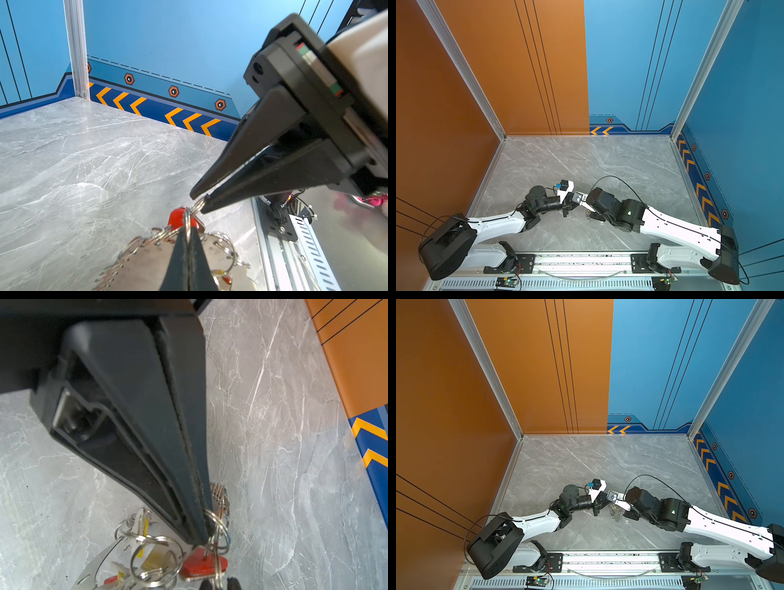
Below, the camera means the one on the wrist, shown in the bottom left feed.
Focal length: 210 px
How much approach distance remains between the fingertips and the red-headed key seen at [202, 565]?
about 0.3 in
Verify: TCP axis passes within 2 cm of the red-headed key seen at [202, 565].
yes
